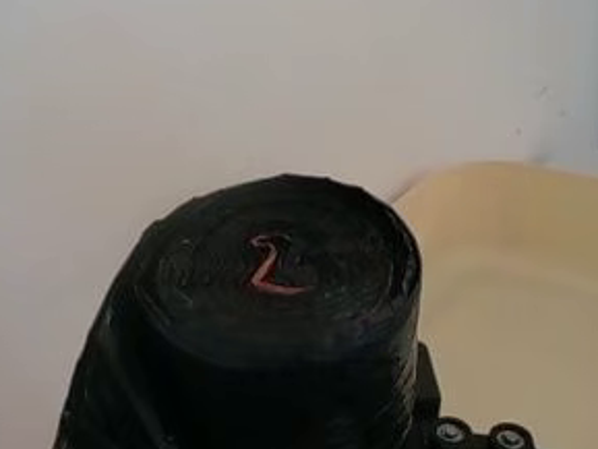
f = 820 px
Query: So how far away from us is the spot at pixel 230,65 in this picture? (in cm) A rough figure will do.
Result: That's 44 centimetres.
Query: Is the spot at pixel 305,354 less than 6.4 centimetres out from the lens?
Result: No
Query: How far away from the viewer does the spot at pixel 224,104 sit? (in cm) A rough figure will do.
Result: That's 45 centimetres.
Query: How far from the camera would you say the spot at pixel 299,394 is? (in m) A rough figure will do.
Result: Depth: 0.12 metres.
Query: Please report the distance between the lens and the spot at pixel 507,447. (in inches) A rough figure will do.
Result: I'd say 6 inches.
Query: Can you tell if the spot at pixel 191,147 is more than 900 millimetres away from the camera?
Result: No
